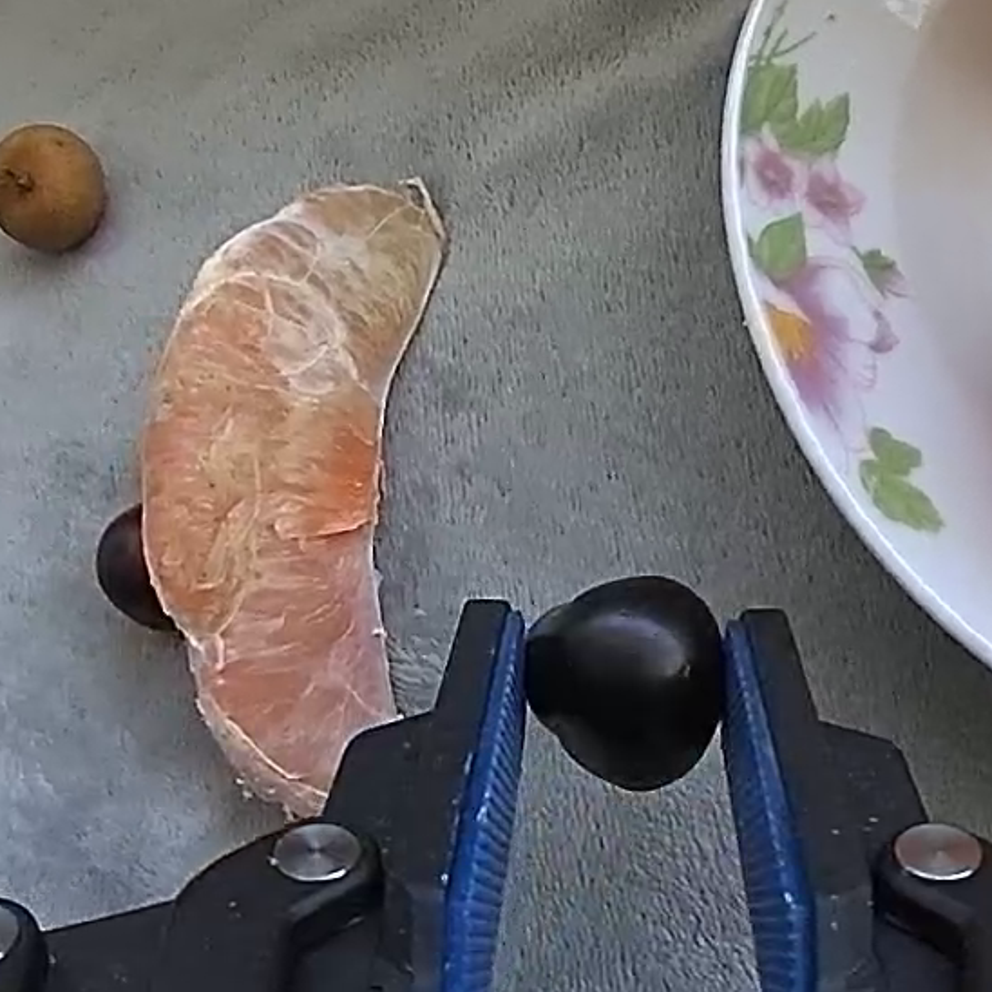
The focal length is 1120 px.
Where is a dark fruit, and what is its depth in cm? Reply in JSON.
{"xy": [618, 665], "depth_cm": 11.4}
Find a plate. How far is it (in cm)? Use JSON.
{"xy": [929, 100], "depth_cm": 17.2}
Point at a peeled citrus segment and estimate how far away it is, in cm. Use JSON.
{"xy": [286, 346], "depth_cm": 17.0}
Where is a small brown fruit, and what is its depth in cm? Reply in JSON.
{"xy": [44, 190], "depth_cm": 20.9}
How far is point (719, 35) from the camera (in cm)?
20.1
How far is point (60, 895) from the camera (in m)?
0.166
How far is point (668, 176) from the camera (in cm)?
19.4
